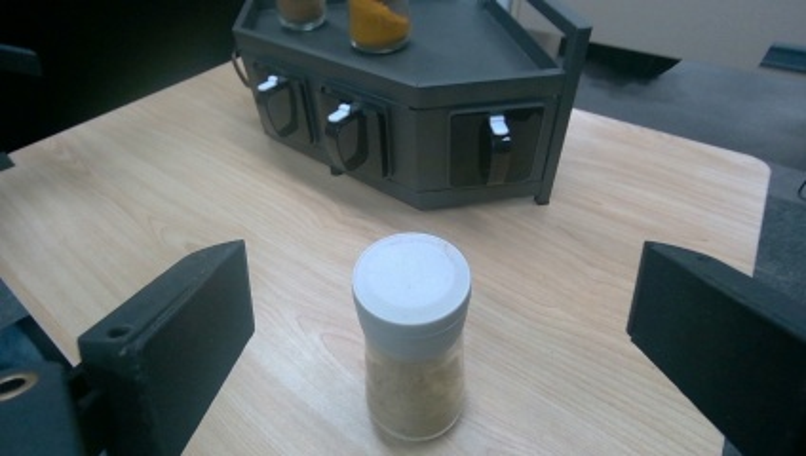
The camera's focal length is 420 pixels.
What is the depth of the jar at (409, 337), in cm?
25.2
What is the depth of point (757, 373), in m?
0.07
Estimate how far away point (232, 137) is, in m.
0.64
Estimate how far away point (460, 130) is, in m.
0.42
